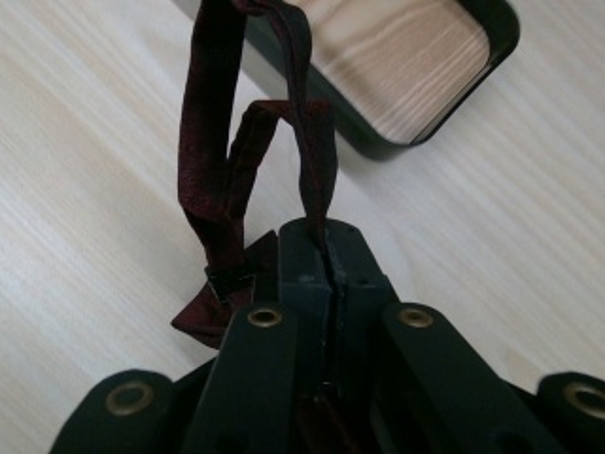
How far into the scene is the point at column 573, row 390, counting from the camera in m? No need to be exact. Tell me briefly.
About 0.06 metres from the camera.
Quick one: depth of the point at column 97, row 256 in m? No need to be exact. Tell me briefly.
Approximately 0.19 metres.
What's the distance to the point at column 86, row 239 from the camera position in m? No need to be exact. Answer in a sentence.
That's 0.18 metres.
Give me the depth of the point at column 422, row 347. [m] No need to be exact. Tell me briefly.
Roughly 0.07 metres from the viewpoint.
